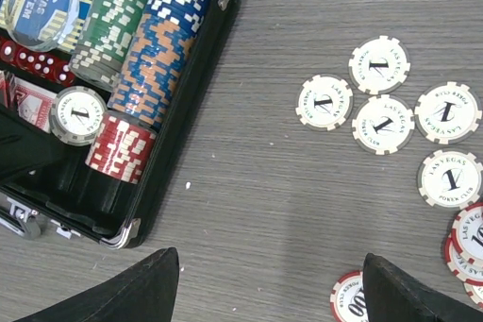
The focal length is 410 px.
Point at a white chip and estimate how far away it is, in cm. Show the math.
Position in the image: (383, 125)
Endpoints: (362, 147), (405, 103)
Size in pixels = sqrt((405 - 362)^2 + (147 - 103)^2) = 62 px
Actual size: about 3.9 cm
Distance = focal length * actual size / size in pixels = 410 * 3.9 / 62 = 25.8 cm
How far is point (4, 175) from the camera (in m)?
0.250
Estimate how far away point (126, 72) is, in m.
0.269
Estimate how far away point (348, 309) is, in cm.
26.5
